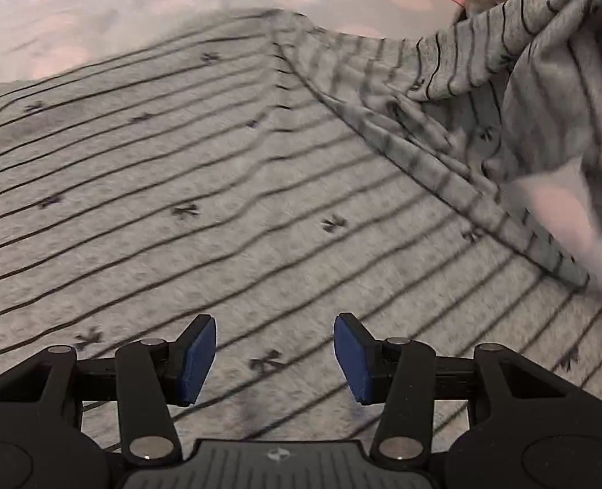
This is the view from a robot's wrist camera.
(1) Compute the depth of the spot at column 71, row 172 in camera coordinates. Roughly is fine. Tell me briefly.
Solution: Somewhere near 293 mm.
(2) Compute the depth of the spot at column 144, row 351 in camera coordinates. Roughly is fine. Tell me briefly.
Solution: Somewhere near 94 mm.
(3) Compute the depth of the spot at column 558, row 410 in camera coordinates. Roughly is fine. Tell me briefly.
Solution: Somewhere near 64 mm.
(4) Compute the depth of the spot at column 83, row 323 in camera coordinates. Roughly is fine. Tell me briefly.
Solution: Somewhere near 227 mm.
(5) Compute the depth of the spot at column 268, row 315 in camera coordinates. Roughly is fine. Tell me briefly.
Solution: Somewhere near 244 mm.
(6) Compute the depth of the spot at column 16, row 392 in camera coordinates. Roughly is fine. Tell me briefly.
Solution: Somewhere near 73 mm.
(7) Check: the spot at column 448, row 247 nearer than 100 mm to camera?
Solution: No.
